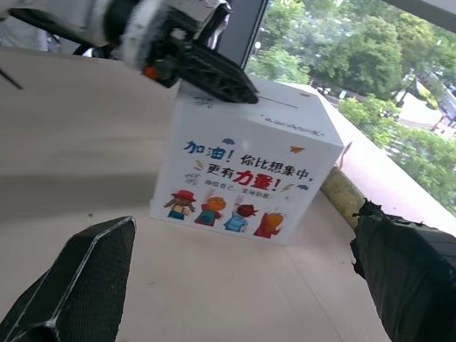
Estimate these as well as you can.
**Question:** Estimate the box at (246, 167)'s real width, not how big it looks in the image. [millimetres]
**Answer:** 157 mm.

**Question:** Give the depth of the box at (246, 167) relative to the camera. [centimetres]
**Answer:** 34.6 cm.

